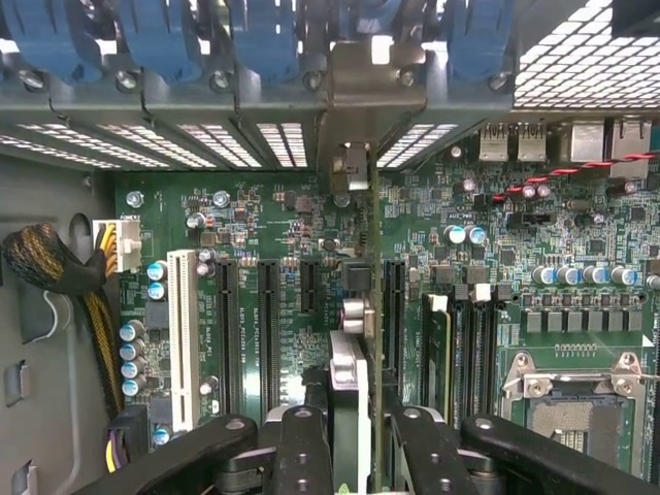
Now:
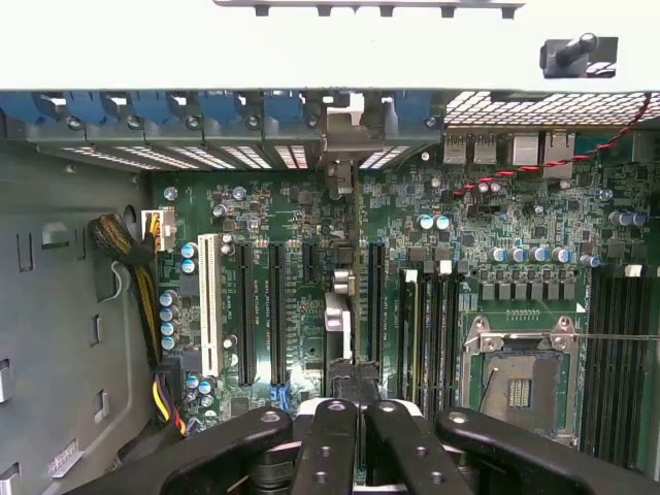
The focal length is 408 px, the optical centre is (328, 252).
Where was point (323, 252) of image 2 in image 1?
[326, 272]
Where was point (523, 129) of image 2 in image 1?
[585, 115]
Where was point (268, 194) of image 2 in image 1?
[258, 200]
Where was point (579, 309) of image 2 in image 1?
[645, 343]
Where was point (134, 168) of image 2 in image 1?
[84, 166]
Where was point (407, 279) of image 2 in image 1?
[434, 308]
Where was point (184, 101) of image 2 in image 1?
[112, 47]
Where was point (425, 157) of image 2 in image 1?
[456, 153]
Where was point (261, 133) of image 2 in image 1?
[234, 99]
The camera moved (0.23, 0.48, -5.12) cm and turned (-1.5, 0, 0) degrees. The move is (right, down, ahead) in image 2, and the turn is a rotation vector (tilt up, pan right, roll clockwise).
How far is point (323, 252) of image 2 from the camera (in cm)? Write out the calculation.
Same point in image 1: (326, 272)
Lens distortion: small
Corrected for the turn = (326, 272) rotated by (1.5, 0, 0) degrees = (326, 261)
Shift in y = 261 - 252 = 9 px, too small to triangulate
Depth by eye ≈ 25.2 cm
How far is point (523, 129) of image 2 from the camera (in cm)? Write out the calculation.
Same point in image 1: (585, 115)
Lens distortion: small
Corrected for the turn = (585, 115) rotated by (1.5, 0, 0) degrees = (587, 103)
Shift in x = 587 - 523 = 64 px
Pixels from centre = 587 - 328 = 259 px
Depth = (focal length * move right - pixels from centre * move ahead) / shift = (408 * 0.23 - 259 * (-5.12)) / 64 = (93.84 - (-1326.08)) / 64 = 1419.92 / 64 = 22.2 cm
